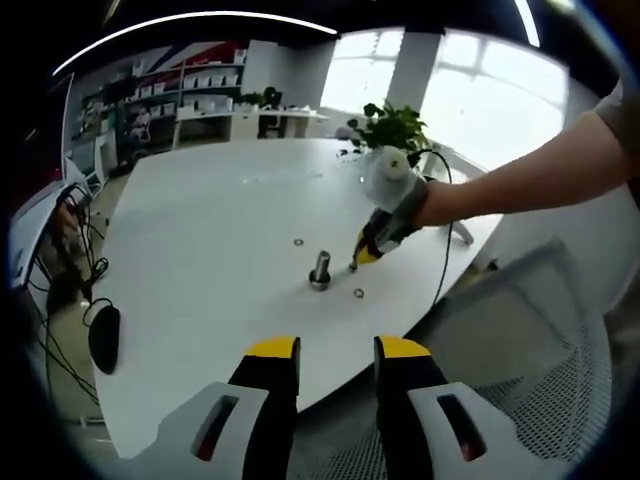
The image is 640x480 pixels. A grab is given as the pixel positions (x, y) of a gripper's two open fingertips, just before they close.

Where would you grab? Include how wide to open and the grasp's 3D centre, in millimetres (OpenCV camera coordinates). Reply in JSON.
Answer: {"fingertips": [[307, 264], [335, 268]], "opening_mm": 46, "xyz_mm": [-19, 37, 342]}

